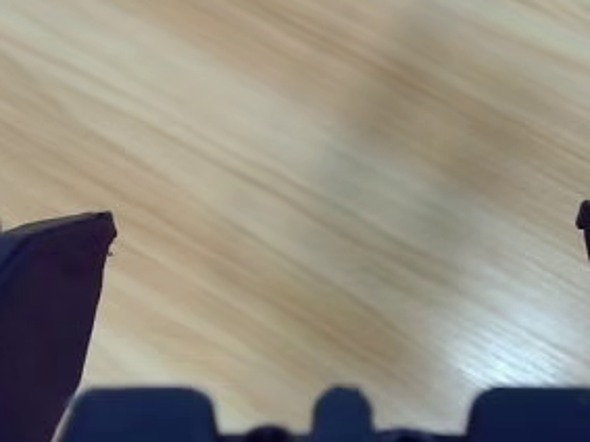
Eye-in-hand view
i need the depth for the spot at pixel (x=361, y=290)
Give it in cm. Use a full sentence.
The z-distance from the camera to the spot at pixel (x=361, y=290) is 31.7 cm.

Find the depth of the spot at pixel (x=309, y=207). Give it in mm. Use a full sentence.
The depth of the spot at pixel (x=309, y=207) is 328 mm.

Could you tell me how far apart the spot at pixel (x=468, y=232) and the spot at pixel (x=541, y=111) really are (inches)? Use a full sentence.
distance from the spot at pixel (x=468, y=232) to the spot at pixel (x=541, y=111) is roughly 2.8 in

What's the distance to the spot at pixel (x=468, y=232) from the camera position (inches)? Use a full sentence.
Measured from the camera, the spot at pixel (x=468, y=232) is 12.1 in away.

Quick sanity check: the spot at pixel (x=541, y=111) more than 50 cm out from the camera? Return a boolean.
False

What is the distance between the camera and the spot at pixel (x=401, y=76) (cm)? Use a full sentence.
The spot at pixel (x=401, y=76) is at a depth of 32.4 cm.

